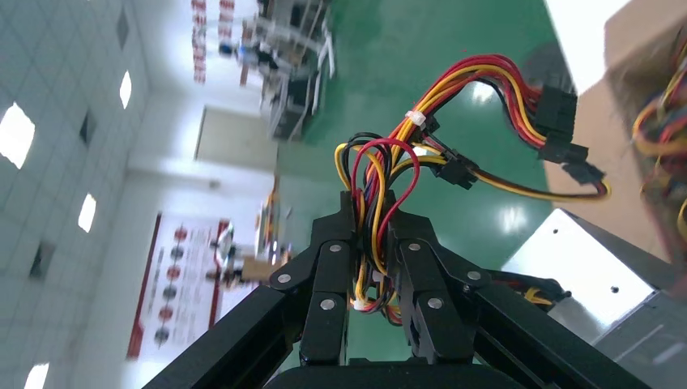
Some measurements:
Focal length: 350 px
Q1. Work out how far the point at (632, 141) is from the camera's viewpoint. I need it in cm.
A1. Approx. 44.8 cm.

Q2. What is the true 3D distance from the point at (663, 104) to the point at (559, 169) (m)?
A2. Approx. 0.160 m.

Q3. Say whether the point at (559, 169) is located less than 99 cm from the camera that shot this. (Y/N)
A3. Y.

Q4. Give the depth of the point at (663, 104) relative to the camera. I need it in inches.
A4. Approx. 16.3 in.

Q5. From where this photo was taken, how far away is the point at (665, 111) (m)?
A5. Approx. 0.415 m.

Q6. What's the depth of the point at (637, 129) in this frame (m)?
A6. Approx. 0.444 m.

